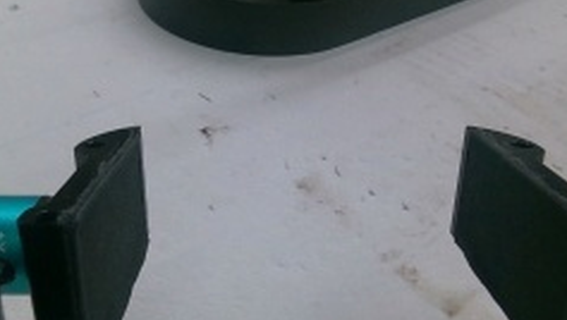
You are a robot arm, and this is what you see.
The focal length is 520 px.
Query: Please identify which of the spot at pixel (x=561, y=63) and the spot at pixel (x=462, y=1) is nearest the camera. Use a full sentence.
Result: Of the spot at pixel (x=561, y=63) and the spot at pixel (x=462, y=1), the camera is closer to the spot at pixel (x=561, y=63).
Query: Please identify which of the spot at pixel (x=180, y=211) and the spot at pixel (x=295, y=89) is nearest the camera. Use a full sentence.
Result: Of the spot at pixel (x=180, y=211) and the spot at pixel (x=295, y=89), the camera is closer to the spot at pixel (x=180, y=211).
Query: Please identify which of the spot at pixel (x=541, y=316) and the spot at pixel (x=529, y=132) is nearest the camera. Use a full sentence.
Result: Of the spot at pixel (x=541, y=316) and the spot at pixel (x=529, y=132), the camera is closer to the spot at pixel (x=541, y=316).
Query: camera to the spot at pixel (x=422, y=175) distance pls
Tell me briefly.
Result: The depth of the spot at pixel (x=422, y=175) is 22.1 centimetres.
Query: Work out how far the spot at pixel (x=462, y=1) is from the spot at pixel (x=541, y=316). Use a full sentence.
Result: The distance of the spot at pixel (x=462, y=1) from the spot at pixel (x=541, y=316) is about 30.7 centimetres.
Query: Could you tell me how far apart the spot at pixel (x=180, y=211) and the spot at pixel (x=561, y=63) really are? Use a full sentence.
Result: The distance of the spot at pixel (x=180, y=211) from the spot at pixel (x=561, y=63) is about 23.6 centimetres.
